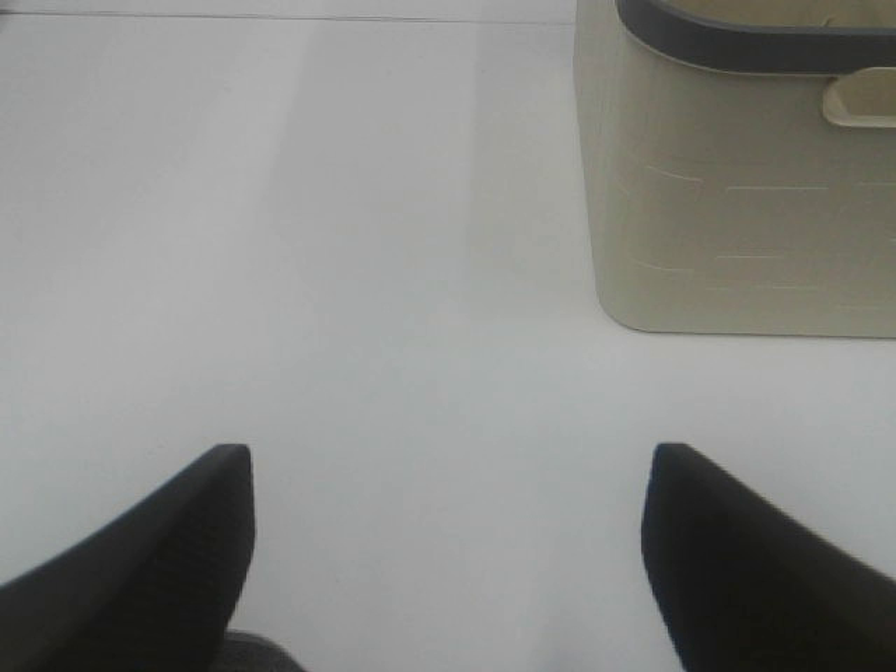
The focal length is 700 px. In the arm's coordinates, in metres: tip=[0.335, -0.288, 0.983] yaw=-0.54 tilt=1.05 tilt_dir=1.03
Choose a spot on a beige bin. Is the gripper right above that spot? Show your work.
Beige bin: pixel (738, 118)
Spot straight below the gripper: below the picture
Gap right in the picture: about 0.129 m
Gap up in the picture: about 0.205 m
Picture right, in the arm's axes = (cos(yaw), sin(yaw)) = (cos(-0.54), sin(-0.54)) = (0.858, -0.514)
Picture up, in the arm's axes = (-sin(yaw), cos(yaw)) = (0.514, 0.858)
Move = gap right * picture right + gap up * picture up = 0.129 * (0.858, -0.514) + 0.205 * (0.514, 0.858) = (0.216, 0.110) m
Goal = tip + move = (0.335, -0.288) + (0.216, 0.110) = (0.551, -0.178) m
Length of the move = sqrt(0.216^2 + 0.110^2) = 0.242 m
Lined up (within 0.02 m)? 0.242 >= 0.02, so no
